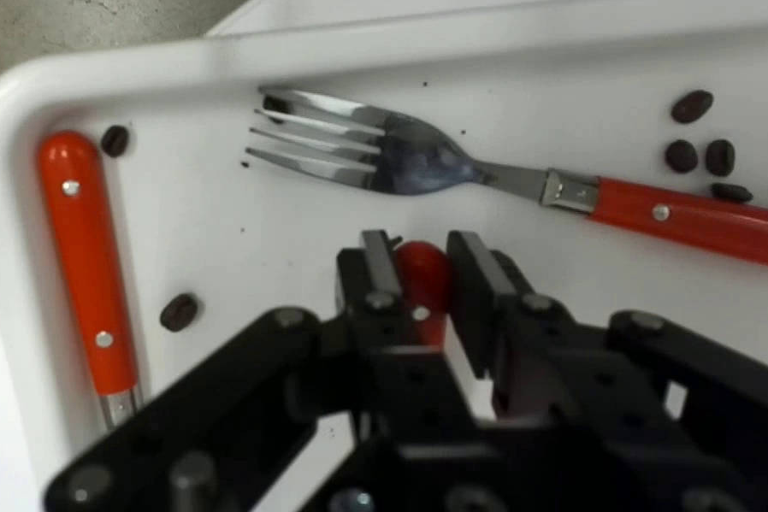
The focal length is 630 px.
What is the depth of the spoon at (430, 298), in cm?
16.9
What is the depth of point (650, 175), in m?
0.198
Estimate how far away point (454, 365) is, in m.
0.208
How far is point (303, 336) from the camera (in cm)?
11.6
